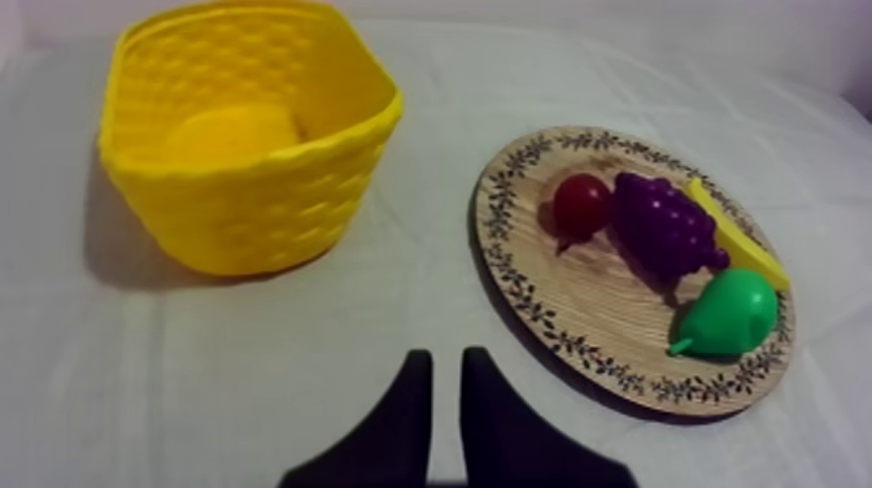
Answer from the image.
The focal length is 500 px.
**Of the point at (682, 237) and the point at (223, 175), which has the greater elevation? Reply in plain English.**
The point at (223, 175) is higher.

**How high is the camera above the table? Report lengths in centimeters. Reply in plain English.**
It's 28 centimeters up.

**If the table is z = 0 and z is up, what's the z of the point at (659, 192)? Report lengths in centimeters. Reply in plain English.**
Its height is 5 centimeters.

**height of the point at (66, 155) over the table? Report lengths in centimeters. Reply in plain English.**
Its height is 0 centimeters.

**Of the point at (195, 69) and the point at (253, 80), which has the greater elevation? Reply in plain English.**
The point at (195, 69) is higher.

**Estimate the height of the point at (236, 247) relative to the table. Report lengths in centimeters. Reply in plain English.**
Its height is 4 centimeters.

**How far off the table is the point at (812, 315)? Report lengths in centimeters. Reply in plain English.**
It's 0 centimeters up.

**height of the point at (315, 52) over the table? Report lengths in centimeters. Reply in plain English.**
Its height is 6 centimeters.

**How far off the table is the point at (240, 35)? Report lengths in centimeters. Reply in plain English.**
It's 8 centimeters up.

